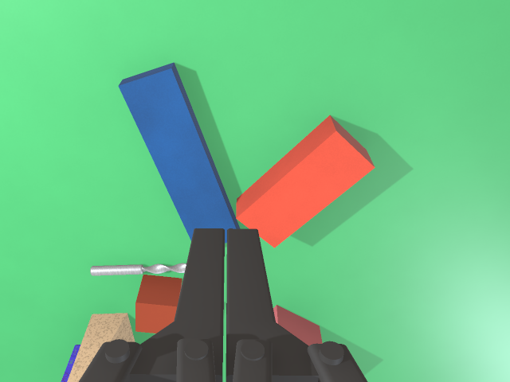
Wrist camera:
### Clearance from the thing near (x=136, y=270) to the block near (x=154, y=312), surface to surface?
~4 millimeters

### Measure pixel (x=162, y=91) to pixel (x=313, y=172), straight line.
~95 millimeters

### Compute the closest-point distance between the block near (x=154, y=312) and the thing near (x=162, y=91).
~37 millimeters

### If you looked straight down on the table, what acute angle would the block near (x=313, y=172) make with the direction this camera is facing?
~46°

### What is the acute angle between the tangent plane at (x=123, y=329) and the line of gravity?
~13°

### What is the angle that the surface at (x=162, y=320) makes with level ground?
~0°

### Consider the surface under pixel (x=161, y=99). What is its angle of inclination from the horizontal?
~0°

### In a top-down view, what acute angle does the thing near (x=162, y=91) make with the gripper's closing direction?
~71°

